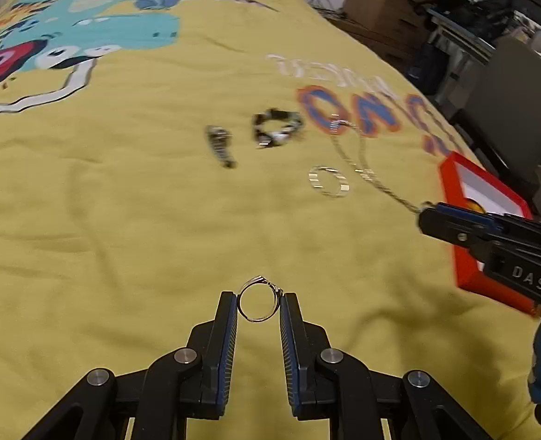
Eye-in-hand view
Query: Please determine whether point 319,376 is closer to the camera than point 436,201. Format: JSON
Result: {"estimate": true}
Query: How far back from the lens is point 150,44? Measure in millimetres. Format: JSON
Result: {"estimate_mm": 399}
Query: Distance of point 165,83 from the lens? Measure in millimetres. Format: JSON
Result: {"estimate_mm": 318}
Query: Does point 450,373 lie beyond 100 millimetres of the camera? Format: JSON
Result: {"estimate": true}
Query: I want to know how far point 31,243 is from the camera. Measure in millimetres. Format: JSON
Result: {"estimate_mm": 166}
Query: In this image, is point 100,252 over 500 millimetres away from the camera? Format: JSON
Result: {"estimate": false}
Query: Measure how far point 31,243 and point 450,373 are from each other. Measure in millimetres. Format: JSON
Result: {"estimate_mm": 371}
